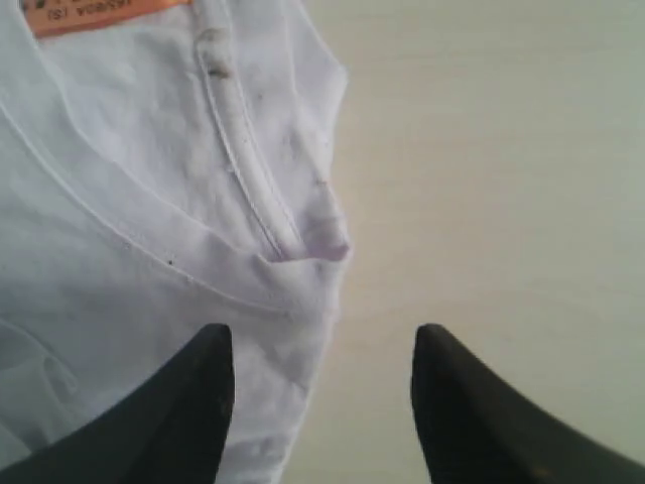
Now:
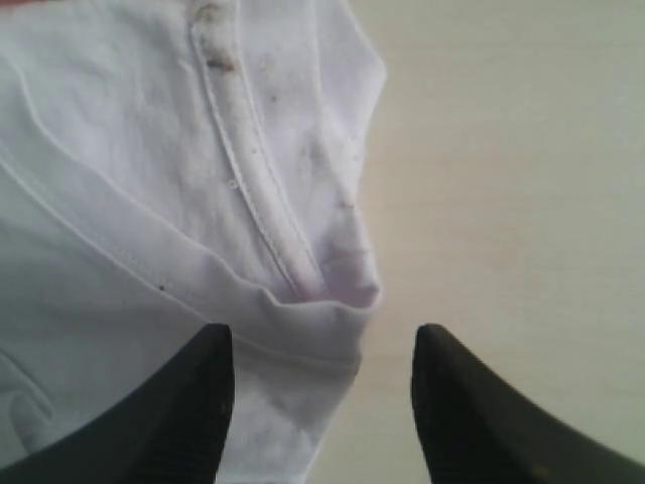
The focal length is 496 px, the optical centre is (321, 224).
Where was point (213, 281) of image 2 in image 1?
[214, 252]
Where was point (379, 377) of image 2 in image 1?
[355, 333]
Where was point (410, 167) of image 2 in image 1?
[370, 152]
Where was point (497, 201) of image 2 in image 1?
[440, 176]
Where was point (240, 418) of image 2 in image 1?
[239, 375]
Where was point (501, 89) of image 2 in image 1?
[435, 87]
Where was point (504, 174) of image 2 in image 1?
[443, 154]
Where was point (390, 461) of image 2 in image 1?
[369, 410]
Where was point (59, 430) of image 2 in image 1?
[80, 397]
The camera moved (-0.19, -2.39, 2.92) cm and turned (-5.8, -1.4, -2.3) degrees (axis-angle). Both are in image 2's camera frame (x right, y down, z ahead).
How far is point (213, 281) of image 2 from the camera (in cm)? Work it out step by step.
Same point in image 1: (214, 252)
Lens distortion: small
With the camera's turn undone = (214, 252) rotated by (5.8, 1.4, 2.3) degrees = (227, 198)
Shift in y = 198 - 281 = -83 px
Pixels from centre = 198 - 224 = -26 px
Depth = (focal length * move down - pixels from centre * move ahead) / shift = (496 * (-2.39) - (-26) * 2.92) / (-83) = (-1185.44 - (-75.92)) / (-83) = -1109.52 / (-83) = 13.4 cm
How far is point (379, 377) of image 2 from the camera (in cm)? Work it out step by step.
Same point in image 1: (355, 333)
Lens distortion: small
With the camera's turn undone = (355, 333) rotated by (5.8, 1.4, 2.3) degrees = (363, 283)
Shift in y = 283 - 377 = -94 px
Pixels from centre = 283 - 224 = 59 px
Depth = (focal length * move down - pixels from centre * move ahead) / shift = (496 * (-2.39) - 59 * 2.92) / (-94) = (-1185.44 - 172.28) / (-94) = -1357.72 / (-94) = 14.4 cm
